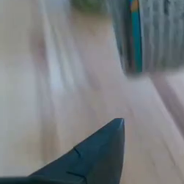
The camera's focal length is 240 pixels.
Q: The spot at (126, 153) from the tin at pixel (166, 13), distance?
(A) 22.6 cm
(B) 10.8 cm
A: B
Q: Depth reading at the tin at pixel (166, 13)?
(A) 7.9 cm
(B) 4.6 cm
(C) 13.7 cm
(D) 2.6 cm
A: A
Q: Is the spot at (129, 158) set back farther from the camera than the spot at (94, 21)?
(A) Yes
(B) No
A: B
Q: Estimate the camera's range to the spot at (44, 11).
(A) 31.8 cm
(B) 8.9 cm
(C) 16.8 cm
A: A
Q: Depth estimate for the spot at (27, 36), please.
(A) 13.2 cm
(B) 26.9 cm
A: B
Q: Depth ordering question: the spot at (3, 54) in front of the spot at (126, 153) relative to the camera?
(A) Yes
(B) No
A: B
